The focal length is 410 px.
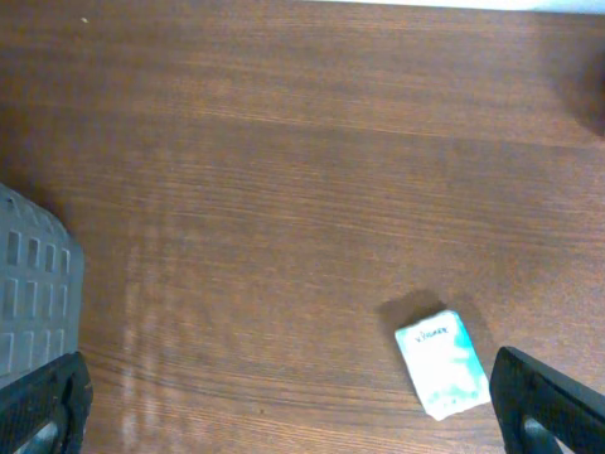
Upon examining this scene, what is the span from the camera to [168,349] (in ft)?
1.24

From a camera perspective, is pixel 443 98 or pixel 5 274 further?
pixel 443 98

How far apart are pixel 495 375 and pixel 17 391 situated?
0.324 ft

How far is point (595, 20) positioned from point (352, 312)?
390 millimetres

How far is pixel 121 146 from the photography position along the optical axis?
427 millimetres

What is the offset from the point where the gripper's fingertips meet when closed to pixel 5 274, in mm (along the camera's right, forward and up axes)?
(-201, 179, 2)

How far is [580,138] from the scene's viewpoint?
1.308 ft

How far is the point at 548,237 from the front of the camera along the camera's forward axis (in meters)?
0.38

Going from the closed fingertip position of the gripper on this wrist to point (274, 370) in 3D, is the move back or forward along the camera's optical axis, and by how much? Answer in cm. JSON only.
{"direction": "forward", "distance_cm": 27.4}

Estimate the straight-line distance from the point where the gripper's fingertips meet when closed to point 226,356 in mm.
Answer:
299

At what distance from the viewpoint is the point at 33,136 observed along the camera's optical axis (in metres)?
0.44

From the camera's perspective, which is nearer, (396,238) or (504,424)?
(504,424)

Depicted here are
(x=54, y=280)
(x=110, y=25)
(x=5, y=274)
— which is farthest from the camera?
(x=110, y=25)

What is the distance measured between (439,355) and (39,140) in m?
0.45

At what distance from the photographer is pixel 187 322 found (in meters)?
0.38

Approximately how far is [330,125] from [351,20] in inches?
4.89

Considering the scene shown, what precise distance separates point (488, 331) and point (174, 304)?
0.29 metres

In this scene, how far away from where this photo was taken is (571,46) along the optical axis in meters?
0.42

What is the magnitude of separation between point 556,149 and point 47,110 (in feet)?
1.74

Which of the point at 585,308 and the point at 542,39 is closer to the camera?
the point at 585,308

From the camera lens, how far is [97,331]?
386 millimetres

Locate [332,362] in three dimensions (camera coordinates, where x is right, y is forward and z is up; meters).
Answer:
(0.026, 0.367, -0.122)

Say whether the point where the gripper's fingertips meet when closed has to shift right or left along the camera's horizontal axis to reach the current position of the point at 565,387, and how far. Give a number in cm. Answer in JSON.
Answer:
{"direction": "right", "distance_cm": 5.1}

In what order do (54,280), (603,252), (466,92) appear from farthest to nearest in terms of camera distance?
(466,92) > (603,252) > (54,280)

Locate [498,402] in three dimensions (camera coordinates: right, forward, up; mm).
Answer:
(45, 93, -40)

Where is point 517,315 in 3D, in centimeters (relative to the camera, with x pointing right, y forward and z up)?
(19.2, 36.7, -8.0)

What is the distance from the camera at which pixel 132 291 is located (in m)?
0.39
